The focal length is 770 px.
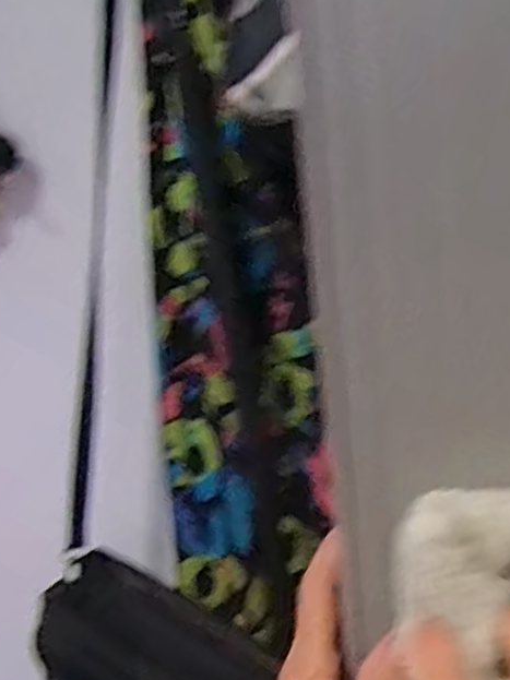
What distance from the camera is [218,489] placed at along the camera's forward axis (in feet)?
1.49

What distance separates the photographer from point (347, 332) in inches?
11.75

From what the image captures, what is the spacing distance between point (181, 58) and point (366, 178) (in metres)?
0.16

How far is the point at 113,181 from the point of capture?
427 millimetres

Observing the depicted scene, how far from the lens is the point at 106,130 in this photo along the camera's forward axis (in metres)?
0.42

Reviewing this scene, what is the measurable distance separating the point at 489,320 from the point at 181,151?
0.20 metres

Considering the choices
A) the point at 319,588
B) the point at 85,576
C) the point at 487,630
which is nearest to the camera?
the point at 487,630

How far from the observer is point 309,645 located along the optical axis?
0.34m

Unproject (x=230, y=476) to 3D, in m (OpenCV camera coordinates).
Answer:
(-0.014, 0.079, 0.448)

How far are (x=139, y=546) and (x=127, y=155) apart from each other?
0.27 m

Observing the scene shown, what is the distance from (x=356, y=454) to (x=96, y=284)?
205mm

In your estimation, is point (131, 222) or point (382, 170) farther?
point (131, 222)

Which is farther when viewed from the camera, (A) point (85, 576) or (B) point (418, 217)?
(A) point (85, 576)

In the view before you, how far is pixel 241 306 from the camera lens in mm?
422

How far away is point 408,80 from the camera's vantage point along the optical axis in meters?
0.27

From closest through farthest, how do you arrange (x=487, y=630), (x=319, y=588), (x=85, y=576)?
(x=487, y=630)
(x=319, y=588)
(x=85, y=576)

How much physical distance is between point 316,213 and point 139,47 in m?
0.20

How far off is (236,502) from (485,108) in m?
0.27

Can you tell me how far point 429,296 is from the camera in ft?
0.96

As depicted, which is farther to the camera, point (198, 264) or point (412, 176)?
point (198, 264)

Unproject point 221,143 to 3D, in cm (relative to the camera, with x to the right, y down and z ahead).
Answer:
(-1.7, -10.1, 39.8)

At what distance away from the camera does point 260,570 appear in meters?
0.46

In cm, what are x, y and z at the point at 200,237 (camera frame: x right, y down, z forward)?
(-2.9, -5.5, 41.3)
